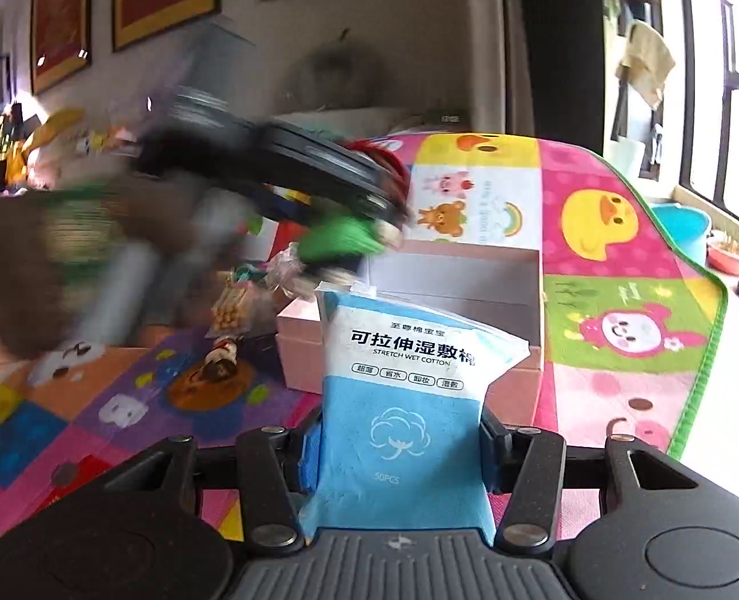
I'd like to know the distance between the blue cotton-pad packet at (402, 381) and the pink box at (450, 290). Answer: 35.8 cm
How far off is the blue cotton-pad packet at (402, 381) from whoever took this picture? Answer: 11.6 cm
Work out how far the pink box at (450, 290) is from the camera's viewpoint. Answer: 46.4 cm
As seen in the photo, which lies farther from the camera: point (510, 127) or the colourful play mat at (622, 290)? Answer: Point (510, 127)
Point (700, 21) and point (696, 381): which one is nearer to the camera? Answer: Point (696, 381)
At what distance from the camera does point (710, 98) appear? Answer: 223.1 cm
